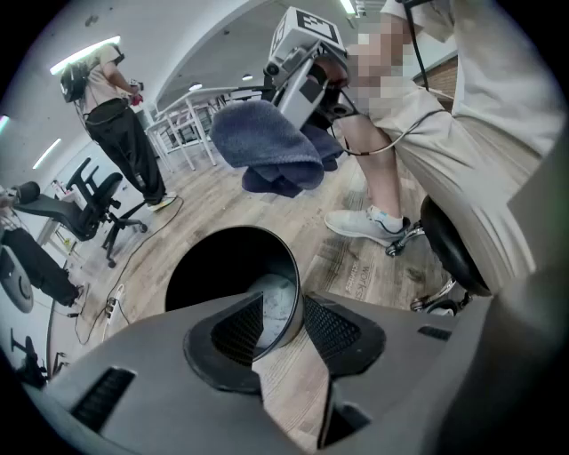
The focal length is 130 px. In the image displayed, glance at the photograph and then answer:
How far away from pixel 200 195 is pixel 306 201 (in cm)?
77.8

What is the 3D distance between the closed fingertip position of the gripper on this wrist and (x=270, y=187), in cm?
10.7

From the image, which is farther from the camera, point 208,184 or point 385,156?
point 208,184

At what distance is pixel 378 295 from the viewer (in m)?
0.325

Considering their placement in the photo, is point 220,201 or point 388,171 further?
point 220,201

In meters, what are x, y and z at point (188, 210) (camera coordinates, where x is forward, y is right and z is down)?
(0.785, -0.651, -0.109)

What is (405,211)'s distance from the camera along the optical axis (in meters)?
0.500

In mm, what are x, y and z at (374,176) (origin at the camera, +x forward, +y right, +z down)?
(330, 253, -143)

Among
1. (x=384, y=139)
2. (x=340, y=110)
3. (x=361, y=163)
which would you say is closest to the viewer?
(x=340, y=110)

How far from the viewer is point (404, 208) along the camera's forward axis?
0.515 meters

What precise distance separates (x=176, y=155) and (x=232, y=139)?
3.803 m

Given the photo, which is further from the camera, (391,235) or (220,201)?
(220,201)

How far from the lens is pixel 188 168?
4.822 feet

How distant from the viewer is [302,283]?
398 mm

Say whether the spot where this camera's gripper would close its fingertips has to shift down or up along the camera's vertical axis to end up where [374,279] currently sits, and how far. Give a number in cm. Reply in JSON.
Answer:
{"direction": "down", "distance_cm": 11.2}

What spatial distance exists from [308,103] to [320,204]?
533 millimetres

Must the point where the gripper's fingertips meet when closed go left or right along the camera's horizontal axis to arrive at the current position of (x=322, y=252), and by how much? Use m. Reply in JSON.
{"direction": "right", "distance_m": 0.119}

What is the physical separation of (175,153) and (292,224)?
4.102 meters

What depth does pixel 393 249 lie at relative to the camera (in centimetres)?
37.9

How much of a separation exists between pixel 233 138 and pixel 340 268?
434 mm

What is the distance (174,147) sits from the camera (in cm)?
312.6

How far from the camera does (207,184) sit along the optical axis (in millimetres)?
981

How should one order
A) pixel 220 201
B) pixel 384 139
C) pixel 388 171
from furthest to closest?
pixel 220 201
pixel 388 171
pixel 384 139

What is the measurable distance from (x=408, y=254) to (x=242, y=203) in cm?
80.0

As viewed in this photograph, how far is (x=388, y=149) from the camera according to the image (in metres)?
0.266

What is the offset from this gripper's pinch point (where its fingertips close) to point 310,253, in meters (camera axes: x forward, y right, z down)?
(0.352, 0.079, 0.043)

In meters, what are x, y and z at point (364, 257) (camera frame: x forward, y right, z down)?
(0.414, 0.265, 0.105)
